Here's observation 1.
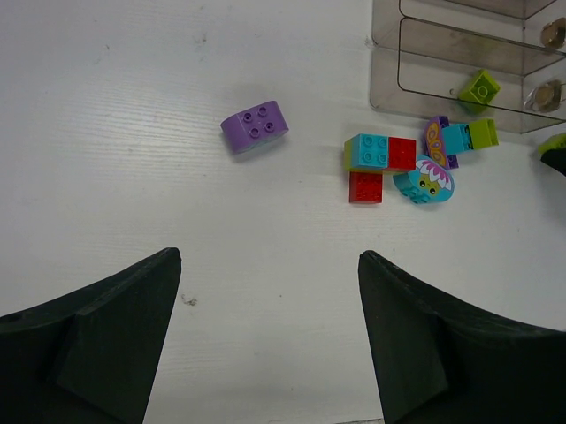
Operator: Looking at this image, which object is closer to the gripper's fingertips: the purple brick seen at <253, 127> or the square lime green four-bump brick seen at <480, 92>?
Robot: purple brick
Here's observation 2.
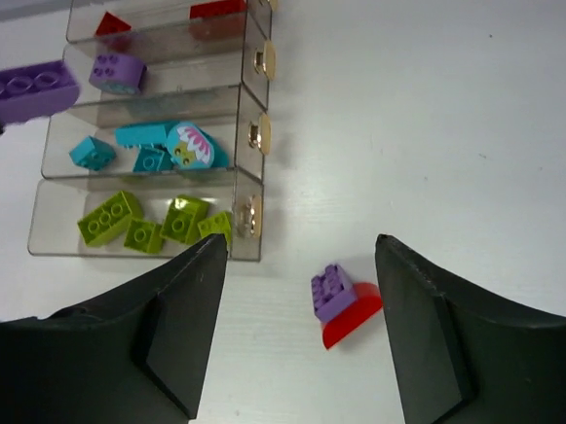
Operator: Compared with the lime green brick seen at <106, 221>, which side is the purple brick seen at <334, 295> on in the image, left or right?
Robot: right
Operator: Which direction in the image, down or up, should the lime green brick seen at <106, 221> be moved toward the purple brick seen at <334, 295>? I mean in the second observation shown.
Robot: down
